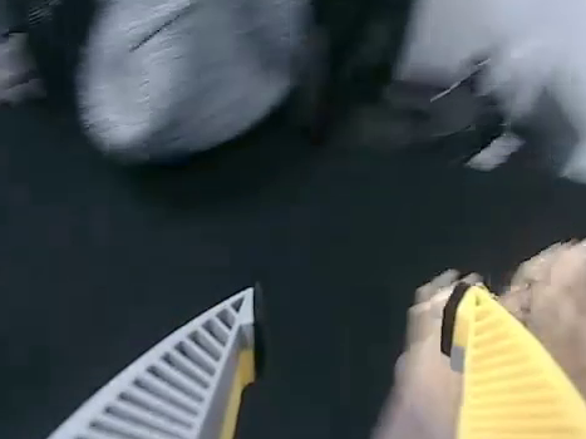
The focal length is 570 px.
Input: Would you say the surface at column 496, row 158 sits under 40 in away from the camera? Yes or no?
Output: yes
Input: Would you say the surface at column 333, row 350 sits under 7 in away from the camera? Yes or no?
Output: no
Input: Would you say the surface at column 272, row 147 sits under 28 in away from the camera? Yes or no?
Output: yes
Input: Would you say the surface at column 21, row 216 sits under 39 in away from the camera? Yes or no?
Output: yes
Input: Would you say the surface at column 139, row 53 sits under 7.6 in away from the camera? Yes or no?
Output: no
Input: Would you say the surface at column 121, row 334 sits under 40 in away from the camera? Yes or no?
Output: yes
